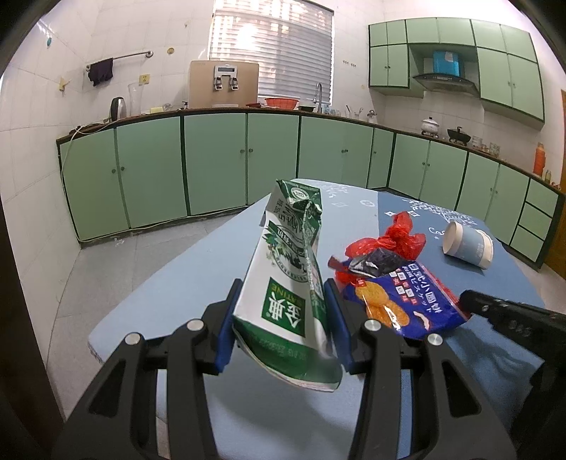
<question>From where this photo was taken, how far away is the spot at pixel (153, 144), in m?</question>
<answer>1.085 m.</answer>
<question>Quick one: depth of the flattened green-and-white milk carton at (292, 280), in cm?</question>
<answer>11.1 cm.</answer>
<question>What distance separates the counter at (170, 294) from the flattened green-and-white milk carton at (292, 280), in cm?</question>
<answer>14.1 cm.</answer>
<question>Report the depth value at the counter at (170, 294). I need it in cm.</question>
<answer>18.4 cm.</answer>
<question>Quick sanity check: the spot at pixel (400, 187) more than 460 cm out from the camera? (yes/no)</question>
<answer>No.</answer>
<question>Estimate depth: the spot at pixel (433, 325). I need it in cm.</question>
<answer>13.2 cm.</answer>
